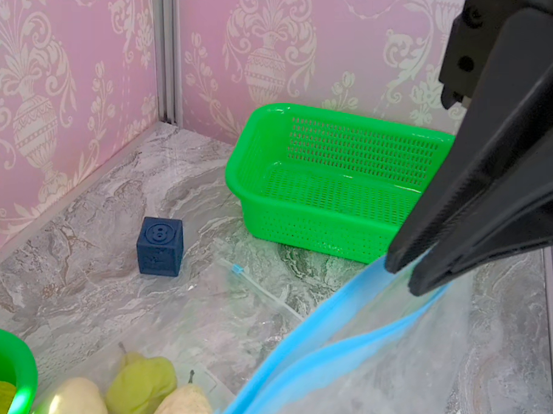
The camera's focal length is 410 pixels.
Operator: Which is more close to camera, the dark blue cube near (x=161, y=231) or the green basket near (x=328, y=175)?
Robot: the dark blue cube
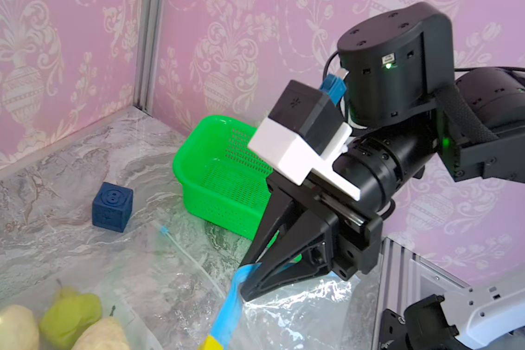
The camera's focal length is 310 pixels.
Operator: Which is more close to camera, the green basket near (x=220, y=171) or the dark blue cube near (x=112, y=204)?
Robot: the dark blue cube
